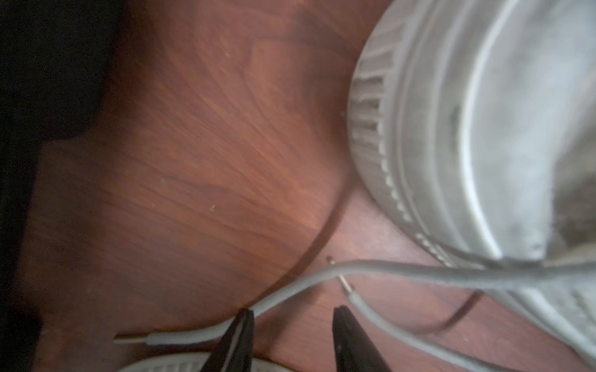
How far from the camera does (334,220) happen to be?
10.2 cm

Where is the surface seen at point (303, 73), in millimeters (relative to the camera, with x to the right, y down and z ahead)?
(2, -42, 87)

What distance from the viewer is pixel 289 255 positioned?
4.17 inches

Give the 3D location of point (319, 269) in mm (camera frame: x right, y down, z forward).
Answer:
(11, 40, 108)

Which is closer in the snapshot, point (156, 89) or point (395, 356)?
point (156, 89)

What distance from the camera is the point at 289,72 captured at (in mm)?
87

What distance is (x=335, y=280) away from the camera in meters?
0.110

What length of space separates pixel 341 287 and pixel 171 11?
0.134 metres

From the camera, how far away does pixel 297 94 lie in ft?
0.292

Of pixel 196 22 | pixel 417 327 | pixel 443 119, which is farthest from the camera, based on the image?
pixel 417 327

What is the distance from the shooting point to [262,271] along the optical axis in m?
0.107

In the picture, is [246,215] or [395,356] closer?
[246,215]

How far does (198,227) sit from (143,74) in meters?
0.063

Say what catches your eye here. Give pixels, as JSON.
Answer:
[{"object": "free lace", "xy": [391, 266]}]

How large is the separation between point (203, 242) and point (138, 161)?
4.4cm

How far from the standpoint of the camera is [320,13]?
0.083 m

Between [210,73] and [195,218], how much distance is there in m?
0.060

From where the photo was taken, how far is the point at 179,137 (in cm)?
9.1
